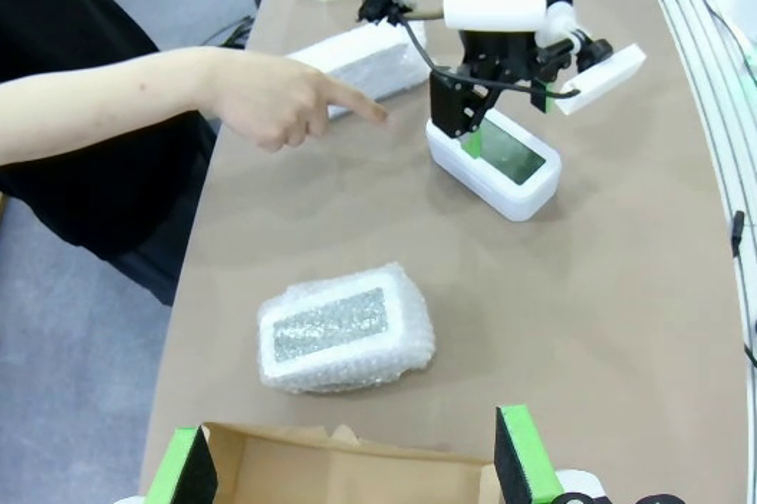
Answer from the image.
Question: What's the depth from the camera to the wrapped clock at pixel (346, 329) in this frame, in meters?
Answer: It's about 0.435m away.

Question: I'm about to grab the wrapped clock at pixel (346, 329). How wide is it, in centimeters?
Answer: 9.7cm or so.

